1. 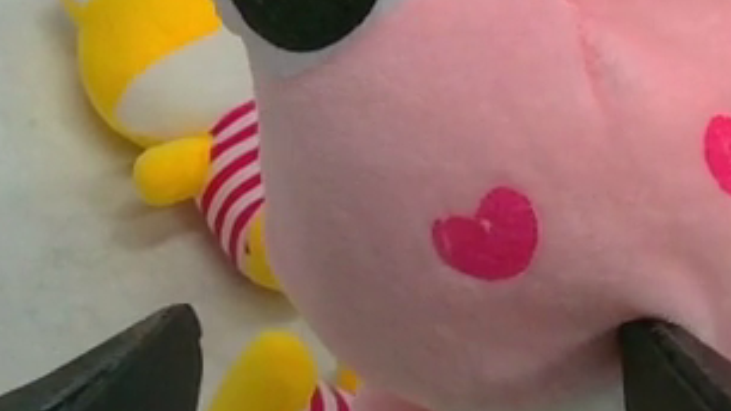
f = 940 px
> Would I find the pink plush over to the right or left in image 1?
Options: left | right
right
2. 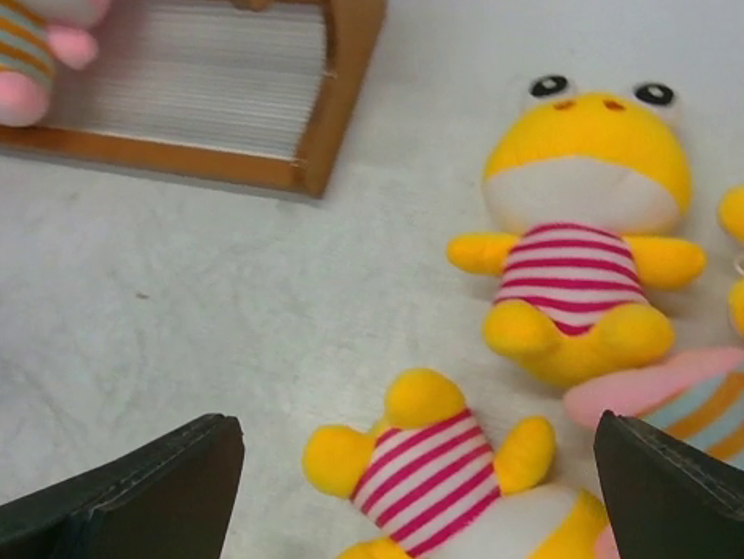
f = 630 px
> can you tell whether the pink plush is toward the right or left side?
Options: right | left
right
